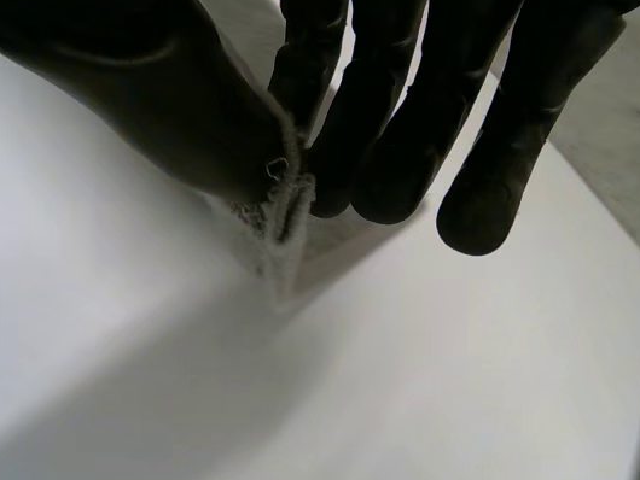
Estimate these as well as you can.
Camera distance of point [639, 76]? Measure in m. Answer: 0.596
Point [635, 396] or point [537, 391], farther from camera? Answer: point [635, 396]
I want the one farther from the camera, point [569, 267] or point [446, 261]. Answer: point [569, 267]
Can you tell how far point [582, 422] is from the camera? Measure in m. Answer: 0.438
